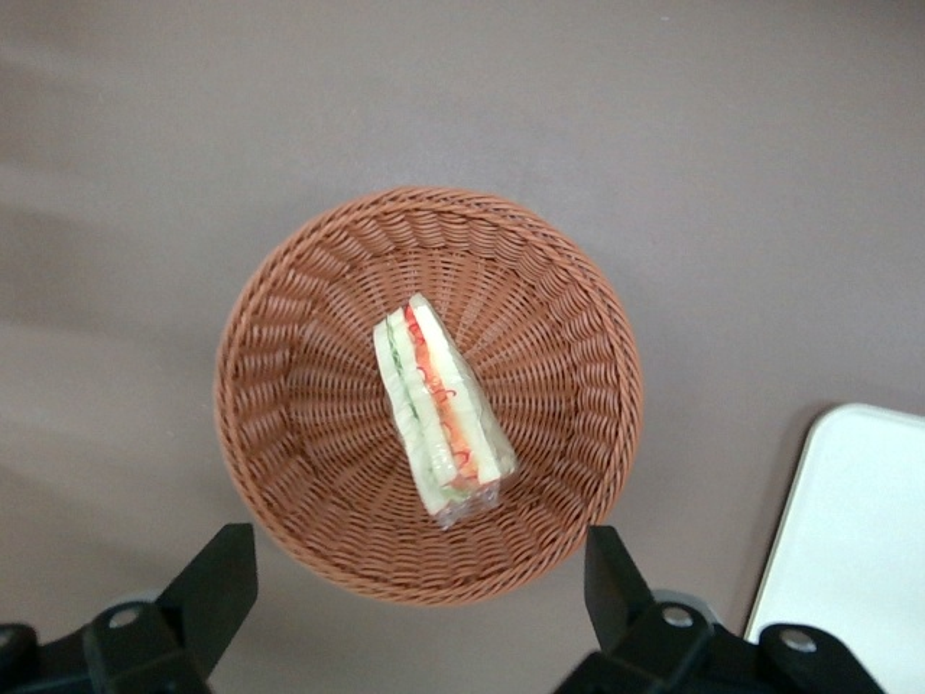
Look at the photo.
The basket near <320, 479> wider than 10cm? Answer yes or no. Yes.
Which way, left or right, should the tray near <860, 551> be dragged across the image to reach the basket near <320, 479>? Left.
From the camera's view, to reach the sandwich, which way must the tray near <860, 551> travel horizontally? Left.
